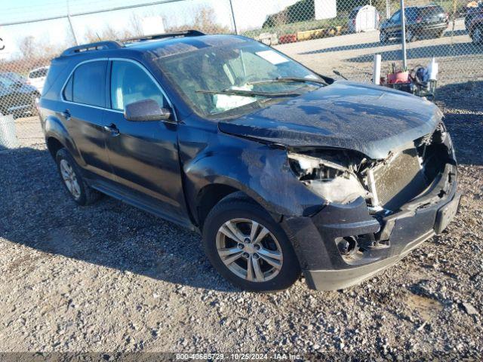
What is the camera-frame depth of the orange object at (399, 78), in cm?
644.1
